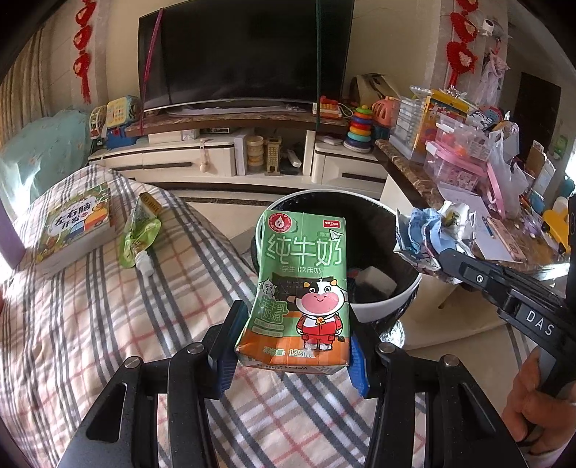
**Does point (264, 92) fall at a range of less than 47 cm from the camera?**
no

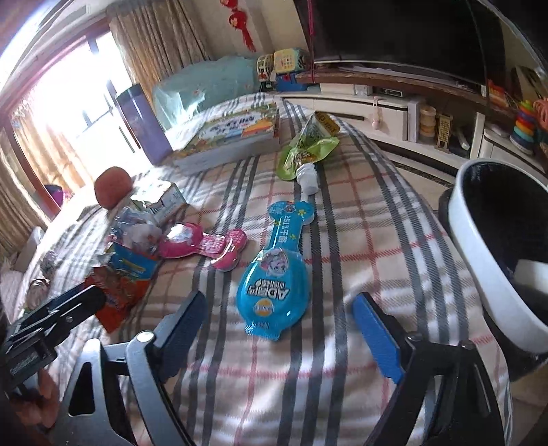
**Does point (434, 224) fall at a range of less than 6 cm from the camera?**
no

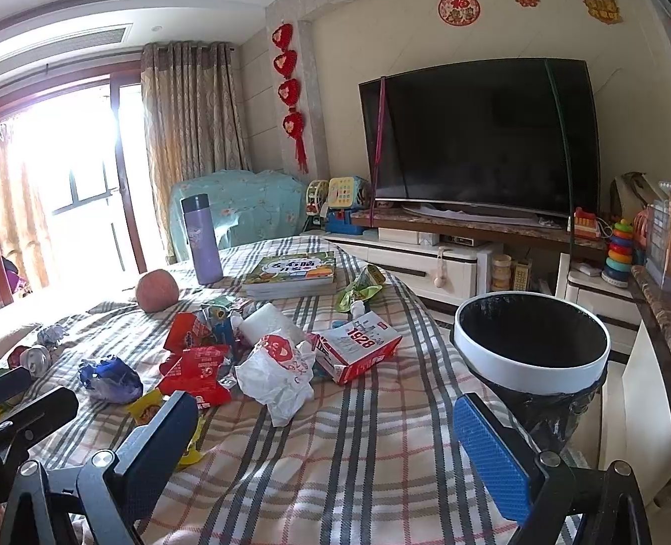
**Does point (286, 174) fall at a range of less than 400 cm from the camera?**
yes

